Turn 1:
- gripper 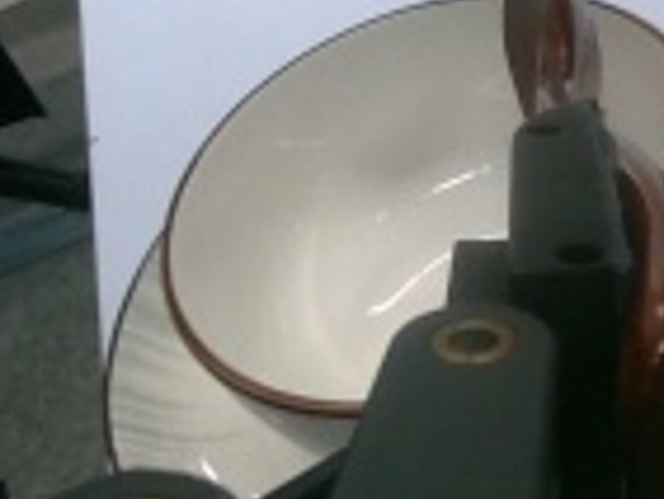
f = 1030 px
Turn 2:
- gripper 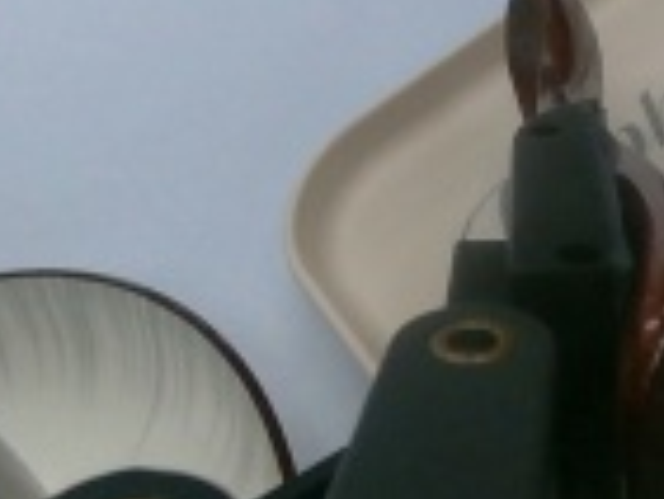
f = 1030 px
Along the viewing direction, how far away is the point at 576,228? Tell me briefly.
The camera is 88 millimeters from the point at 576,228.

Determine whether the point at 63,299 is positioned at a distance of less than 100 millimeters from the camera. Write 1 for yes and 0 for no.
0

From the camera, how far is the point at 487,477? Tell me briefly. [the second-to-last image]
Somewhere near 64 millimeters.

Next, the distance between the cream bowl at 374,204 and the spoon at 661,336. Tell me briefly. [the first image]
approx 173 millimeters

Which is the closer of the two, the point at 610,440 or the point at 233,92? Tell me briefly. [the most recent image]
The point at 610,440 is closest.

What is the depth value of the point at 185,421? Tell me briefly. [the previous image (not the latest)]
246 millimeters, roughly.

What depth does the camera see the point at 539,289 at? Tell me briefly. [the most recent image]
The depth is 83 millimeters.

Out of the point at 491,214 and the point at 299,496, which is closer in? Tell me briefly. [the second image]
The point at 299,496.

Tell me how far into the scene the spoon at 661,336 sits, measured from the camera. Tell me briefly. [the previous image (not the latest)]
The depth is 83 millimeters.

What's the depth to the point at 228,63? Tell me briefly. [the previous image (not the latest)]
Somewhere near 396 millimeters.

